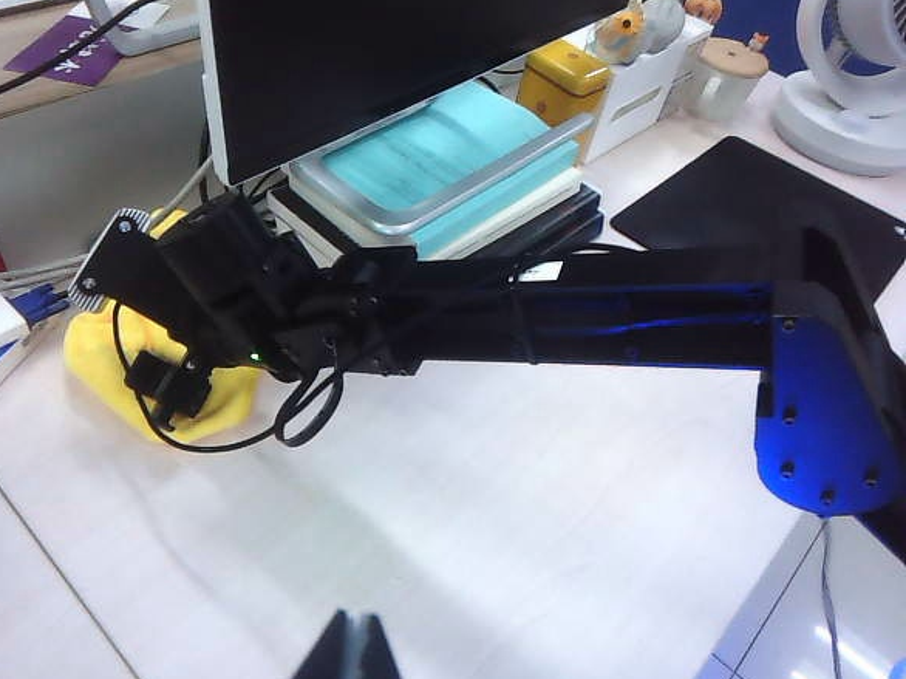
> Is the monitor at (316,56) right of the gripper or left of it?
The answer is left.
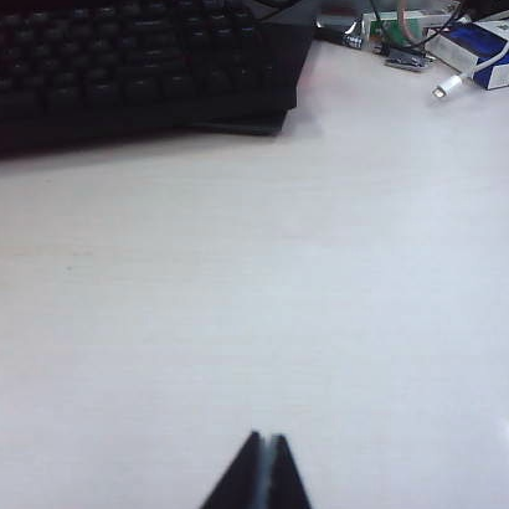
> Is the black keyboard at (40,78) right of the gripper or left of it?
The answer is left.
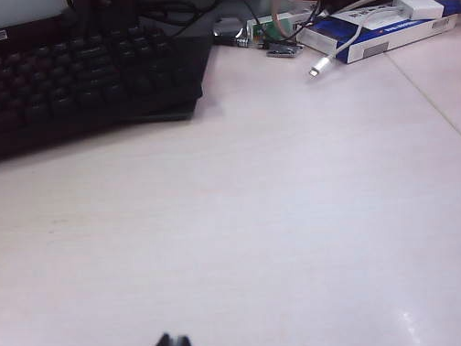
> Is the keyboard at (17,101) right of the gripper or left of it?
The answer is left.
